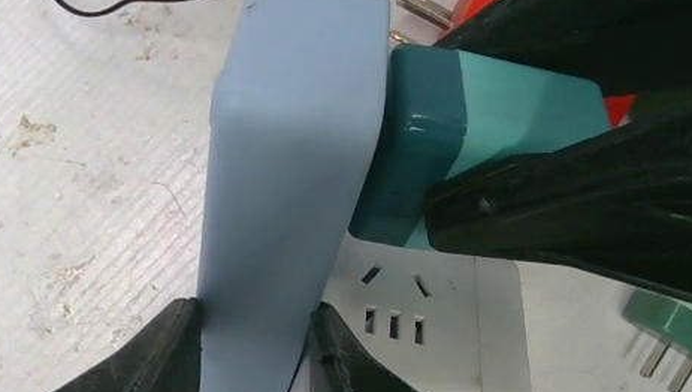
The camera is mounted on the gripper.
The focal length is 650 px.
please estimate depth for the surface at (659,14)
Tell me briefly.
13.3 cm.
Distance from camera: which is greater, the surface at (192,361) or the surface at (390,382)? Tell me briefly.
The farther one is the surface at (192,361).
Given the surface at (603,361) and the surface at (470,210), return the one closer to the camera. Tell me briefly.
It looks like the surface at (470,210) is nearer.
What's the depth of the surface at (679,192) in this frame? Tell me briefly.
The camera is 10.7 cm from the surface at (679,192).
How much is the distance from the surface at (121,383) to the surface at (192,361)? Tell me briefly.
Estimated: 3.0 cm.
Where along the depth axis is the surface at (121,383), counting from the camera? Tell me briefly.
I'd say 8.9 cm.
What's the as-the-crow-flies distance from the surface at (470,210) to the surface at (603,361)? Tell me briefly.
roughly 17.9 cm
